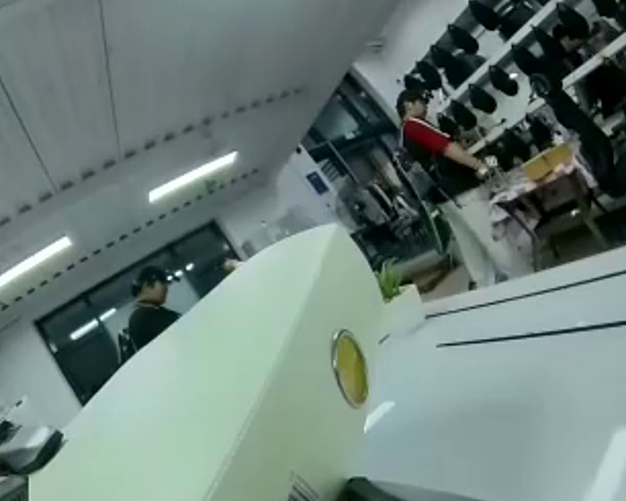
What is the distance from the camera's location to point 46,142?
1.863 meters

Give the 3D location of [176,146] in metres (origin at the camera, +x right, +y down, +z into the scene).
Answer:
(-1.389, -1.208, 3.221)

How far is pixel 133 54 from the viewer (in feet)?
6.390

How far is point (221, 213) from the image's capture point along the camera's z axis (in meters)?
5.175

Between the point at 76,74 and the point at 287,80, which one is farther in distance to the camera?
the point at 287,80

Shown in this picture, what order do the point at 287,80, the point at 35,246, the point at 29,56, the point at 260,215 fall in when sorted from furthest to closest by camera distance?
the point at 260,215 > the point at 287,80 > the point at 35,246 > the point at 29,56

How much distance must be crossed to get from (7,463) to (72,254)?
4.561 m

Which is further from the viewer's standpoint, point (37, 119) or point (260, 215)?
point (260, 215)

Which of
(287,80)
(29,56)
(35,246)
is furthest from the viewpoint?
(287,80)

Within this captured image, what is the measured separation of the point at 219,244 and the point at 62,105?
3620 mm

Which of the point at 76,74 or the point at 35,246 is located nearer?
the point at 76,74

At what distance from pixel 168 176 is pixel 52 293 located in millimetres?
2638

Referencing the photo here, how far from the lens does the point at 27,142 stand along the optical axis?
1709 mm

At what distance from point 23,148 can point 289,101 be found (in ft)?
10.696

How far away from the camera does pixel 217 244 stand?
17.084 ft

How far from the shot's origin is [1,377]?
2.760 m

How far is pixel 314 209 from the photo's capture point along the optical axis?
589.6 cm

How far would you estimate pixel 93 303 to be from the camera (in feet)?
13.092

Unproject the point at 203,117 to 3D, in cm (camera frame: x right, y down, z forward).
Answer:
(-108.2, -150.0, 327.5)

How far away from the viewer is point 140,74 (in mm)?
2146

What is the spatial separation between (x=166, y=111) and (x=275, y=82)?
141.3 cm

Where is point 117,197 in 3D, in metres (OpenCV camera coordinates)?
(-2.252, -0.758, 3.291)

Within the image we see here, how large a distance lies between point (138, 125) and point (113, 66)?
2.556 ft
